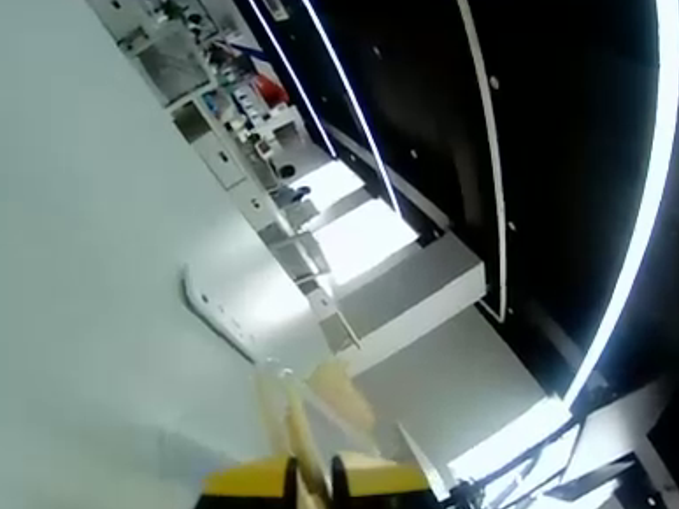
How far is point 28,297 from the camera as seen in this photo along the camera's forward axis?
0.132 metres

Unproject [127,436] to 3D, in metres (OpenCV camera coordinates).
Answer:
(-0.106, 0.090, 0.147)

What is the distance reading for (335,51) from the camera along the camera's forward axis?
484.5cm

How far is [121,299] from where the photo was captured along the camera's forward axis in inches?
8.62

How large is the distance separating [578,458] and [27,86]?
1422 millimetres

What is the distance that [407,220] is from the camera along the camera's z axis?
6.386 meters

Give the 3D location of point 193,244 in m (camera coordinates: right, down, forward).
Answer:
(-0.180, -0.014, 0.436)

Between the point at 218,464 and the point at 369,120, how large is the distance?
19.050 ft

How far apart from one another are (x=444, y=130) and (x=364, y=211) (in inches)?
121.98

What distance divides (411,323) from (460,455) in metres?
2.050

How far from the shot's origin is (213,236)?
562mm

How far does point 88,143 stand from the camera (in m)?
0.284

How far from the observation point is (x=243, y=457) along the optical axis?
24.2 centimetres

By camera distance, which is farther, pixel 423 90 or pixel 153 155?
pixel 423 90

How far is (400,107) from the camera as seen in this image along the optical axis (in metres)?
4.452

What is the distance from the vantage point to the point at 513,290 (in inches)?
173.02

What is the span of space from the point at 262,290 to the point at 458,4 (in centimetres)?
281.9

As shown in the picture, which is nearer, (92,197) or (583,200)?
(92,197)

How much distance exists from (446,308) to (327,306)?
7.286ft

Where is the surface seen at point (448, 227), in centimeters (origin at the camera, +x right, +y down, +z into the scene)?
(164.2, -42.5, 542.3)

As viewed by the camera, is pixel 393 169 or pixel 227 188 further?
pixel 393 169

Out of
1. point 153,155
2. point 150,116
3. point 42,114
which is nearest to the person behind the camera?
point 42,114

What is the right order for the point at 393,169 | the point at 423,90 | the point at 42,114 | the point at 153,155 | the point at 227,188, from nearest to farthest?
1. the point at 42,114
2. the point at 153,155
3. the point at 227,188
4. the point at 423,90
5. the point at 393,169
